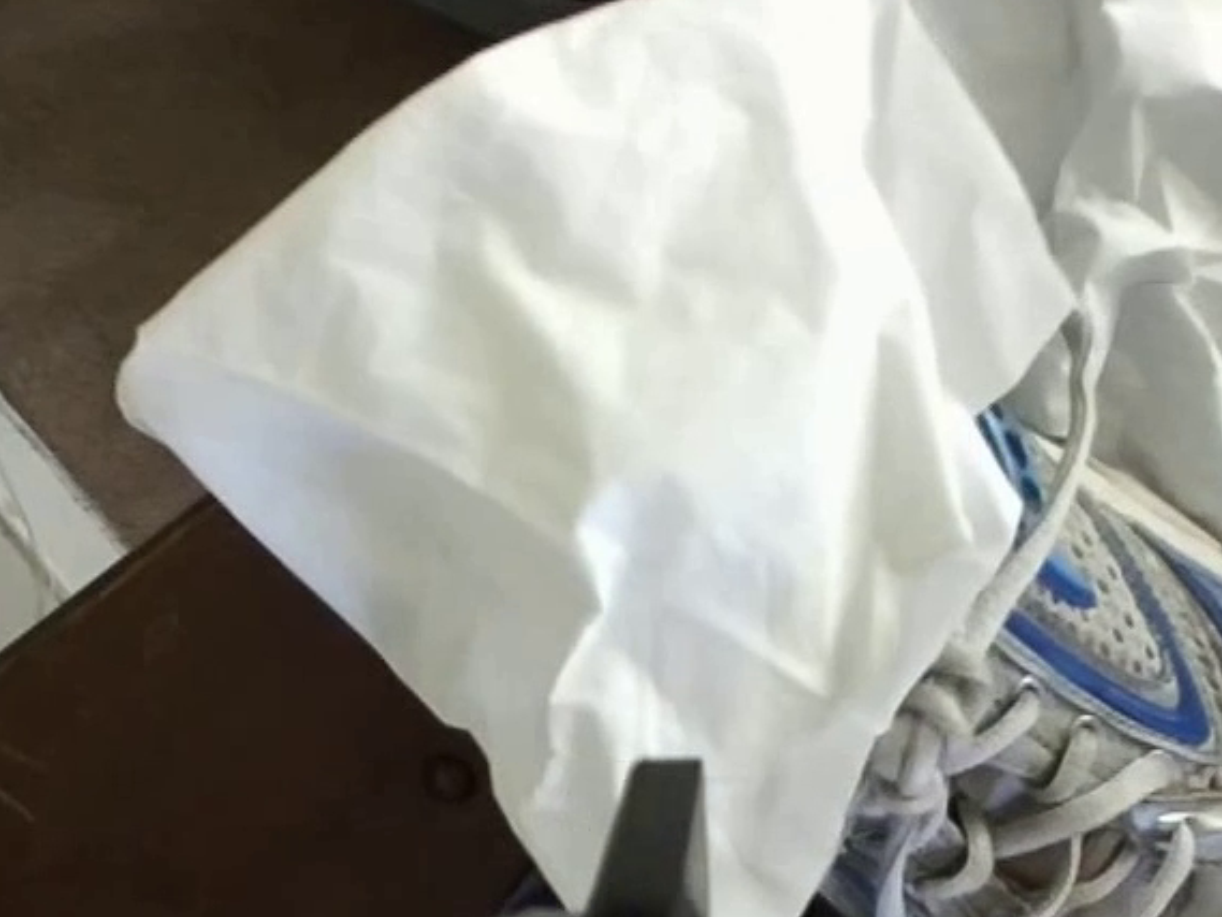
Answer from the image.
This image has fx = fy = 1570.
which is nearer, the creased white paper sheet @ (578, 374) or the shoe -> the creased white paper sheet
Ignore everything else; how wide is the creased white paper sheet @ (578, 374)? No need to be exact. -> 117 millimeters
